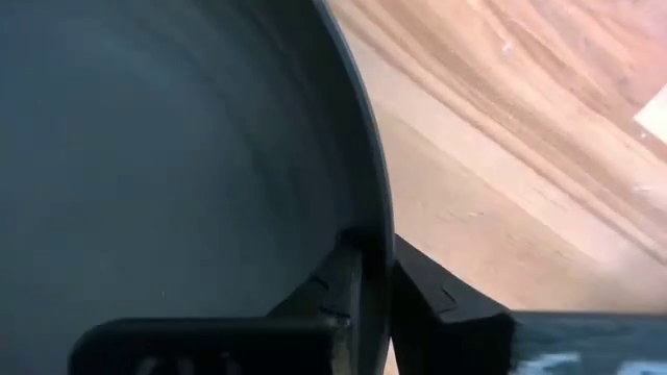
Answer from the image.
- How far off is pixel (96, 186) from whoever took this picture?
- Approx. 128 millimeters.
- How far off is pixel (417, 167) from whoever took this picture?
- Approx. 129 millimeters.
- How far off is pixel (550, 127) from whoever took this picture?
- Approx. 123 millimeters.
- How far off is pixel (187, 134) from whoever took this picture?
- Approx. 123 millimeters.
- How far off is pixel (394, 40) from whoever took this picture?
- Approx. 116 millimeters.
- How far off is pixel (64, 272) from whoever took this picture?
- Approx. 135 millimeters.
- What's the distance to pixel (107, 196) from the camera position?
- Approx. 129 millimeters.
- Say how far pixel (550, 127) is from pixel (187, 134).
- Approx. 133 millimeters.
